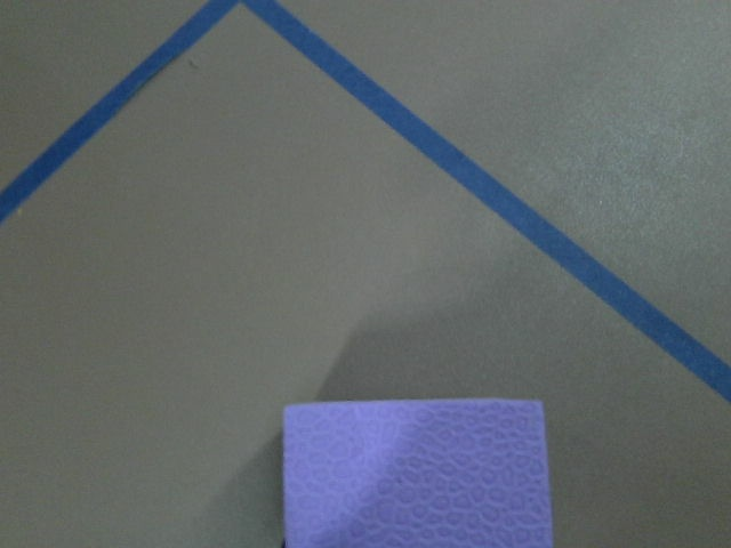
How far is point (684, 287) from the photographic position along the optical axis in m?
0.195

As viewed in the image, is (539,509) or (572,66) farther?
(572,66)

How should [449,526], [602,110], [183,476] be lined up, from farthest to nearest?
[602,110] > [183,476] > [449,526]

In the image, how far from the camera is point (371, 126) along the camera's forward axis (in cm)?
21.6

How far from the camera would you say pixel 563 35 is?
22.0cm

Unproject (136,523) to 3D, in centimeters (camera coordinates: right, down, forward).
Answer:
(-8.1, 8.9, 18.7)

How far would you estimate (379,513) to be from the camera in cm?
13.0

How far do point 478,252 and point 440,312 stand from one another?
0.090ft

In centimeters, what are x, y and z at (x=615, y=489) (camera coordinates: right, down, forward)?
(8.6, 7.5, 18.1)

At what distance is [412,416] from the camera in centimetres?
13.5

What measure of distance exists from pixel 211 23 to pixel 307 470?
0.635 ft

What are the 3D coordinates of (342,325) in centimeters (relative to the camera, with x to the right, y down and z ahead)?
(-0.9, 2.0, 19.8)

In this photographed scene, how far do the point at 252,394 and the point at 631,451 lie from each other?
0.136m

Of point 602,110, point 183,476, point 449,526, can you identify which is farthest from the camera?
point 602,110

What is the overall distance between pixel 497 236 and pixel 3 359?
7.71 inches

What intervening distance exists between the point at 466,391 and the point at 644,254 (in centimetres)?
8.5

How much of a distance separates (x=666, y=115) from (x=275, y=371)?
0.184 metres

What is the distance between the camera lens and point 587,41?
21.9cm

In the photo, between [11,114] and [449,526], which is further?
[11,114]

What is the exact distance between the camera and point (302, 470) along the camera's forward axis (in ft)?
0.439

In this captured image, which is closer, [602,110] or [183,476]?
[183,476]

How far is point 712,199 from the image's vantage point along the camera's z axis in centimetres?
20.2

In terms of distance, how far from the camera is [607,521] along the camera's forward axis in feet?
0.587
